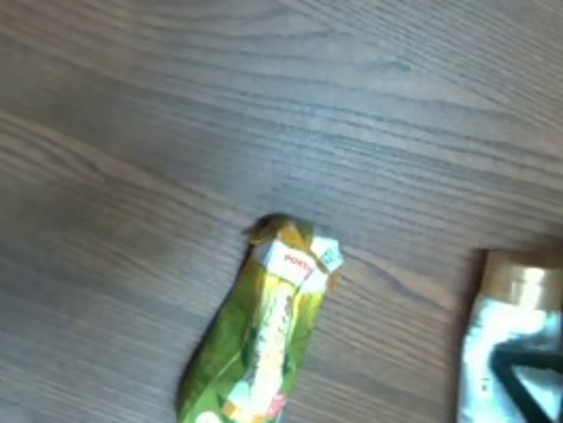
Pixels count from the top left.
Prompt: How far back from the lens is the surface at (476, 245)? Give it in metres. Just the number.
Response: 0.448

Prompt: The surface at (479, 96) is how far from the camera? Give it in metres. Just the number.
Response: 0.436

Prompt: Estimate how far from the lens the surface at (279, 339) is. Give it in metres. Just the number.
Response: 0.388

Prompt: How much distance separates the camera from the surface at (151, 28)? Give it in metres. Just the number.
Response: 0.403

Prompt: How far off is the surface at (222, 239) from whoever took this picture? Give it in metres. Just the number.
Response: 0.424

